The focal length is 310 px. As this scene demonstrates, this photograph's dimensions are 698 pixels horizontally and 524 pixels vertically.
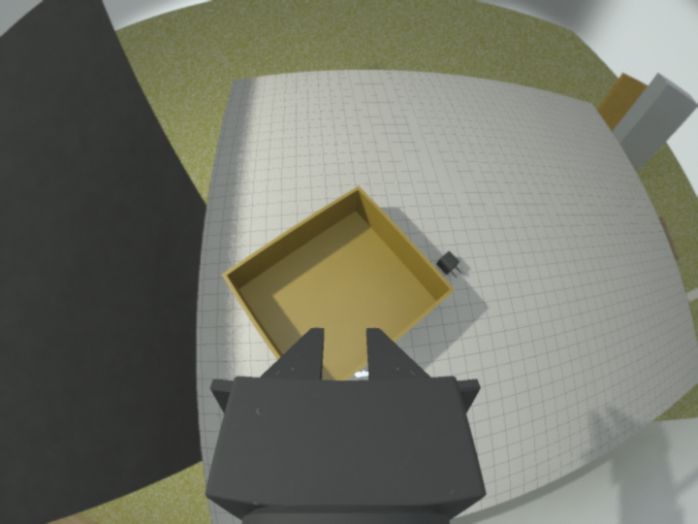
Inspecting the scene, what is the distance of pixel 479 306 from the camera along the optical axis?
48.5cm

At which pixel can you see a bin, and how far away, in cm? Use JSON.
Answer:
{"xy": [337, 282], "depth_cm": 48.8}

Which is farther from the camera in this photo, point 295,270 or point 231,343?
point 295,270

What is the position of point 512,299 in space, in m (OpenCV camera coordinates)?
(0.287, 0.066, 0.492)

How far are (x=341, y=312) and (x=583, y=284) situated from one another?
19.38 inches

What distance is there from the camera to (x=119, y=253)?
0.60 meters

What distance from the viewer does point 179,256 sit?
947 millimetres

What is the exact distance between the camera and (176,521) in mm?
927

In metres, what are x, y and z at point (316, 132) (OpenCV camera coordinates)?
(-0.069, -0.275, 0.620)

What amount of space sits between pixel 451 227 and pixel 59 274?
2.405 ft

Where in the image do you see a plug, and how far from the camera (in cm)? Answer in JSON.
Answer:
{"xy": [449, 264], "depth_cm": 48.4}

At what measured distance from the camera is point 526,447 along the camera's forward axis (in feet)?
1.28

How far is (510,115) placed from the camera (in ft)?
2.27

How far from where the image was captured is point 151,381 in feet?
2.19

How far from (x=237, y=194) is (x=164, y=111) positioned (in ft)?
6.84

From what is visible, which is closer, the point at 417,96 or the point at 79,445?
the point at 79,445

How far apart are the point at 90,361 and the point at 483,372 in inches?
28.80

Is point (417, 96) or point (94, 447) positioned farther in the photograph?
point (417, 96)

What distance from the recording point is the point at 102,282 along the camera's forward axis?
524 mm
